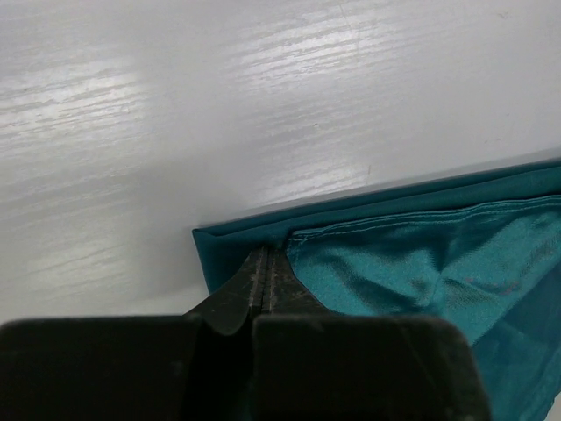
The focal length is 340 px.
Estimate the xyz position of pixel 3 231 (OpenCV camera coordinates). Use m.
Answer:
(-0.103, 0.006, 0.125)

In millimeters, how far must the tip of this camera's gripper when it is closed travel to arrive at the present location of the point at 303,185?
33

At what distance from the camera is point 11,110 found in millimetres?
112

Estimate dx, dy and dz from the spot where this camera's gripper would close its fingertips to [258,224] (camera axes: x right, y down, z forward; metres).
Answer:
(-0.005, -0.012, 0.002)

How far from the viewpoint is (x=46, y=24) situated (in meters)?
0.11

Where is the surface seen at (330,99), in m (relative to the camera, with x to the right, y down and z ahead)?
(0.019, -0.048, 0.141)

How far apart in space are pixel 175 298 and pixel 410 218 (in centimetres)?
11.8

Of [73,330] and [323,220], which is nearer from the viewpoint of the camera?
[73,330]

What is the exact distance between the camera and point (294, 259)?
0.532 ft

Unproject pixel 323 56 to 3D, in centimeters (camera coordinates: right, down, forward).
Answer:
(1.6, -6.2, 13.3)

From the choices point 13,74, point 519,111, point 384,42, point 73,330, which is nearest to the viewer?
point 73,330

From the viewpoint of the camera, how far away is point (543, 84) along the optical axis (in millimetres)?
166

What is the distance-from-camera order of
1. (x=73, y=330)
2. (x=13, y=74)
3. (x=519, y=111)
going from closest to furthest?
1. (x=73, y=330)
2. (x=13, y=74)
3. (x=519, y=111)

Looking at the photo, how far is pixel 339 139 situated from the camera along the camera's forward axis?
0.15 m

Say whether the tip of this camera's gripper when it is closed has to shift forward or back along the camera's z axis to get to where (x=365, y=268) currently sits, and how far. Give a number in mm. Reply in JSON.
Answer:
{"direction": "forward", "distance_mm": 26}

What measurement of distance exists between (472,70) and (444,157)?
0.04 meters

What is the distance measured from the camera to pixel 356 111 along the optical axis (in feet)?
0.48

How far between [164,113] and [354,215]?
9.2cm

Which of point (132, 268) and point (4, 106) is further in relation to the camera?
point (132, 268)

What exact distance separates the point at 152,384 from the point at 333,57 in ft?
0.44

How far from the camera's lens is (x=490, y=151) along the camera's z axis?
0.567 feet

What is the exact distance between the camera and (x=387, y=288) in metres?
0.18

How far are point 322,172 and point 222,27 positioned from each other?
69mm

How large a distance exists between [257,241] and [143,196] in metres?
0.05

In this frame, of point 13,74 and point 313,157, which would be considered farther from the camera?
point 313,157

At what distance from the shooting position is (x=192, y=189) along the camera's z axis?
13.9 cm

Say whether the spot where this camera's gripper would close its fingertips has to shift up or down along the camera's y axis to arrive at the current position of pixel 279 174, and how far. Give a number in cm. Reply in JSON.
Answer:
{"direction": "up", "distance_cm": 3.3}
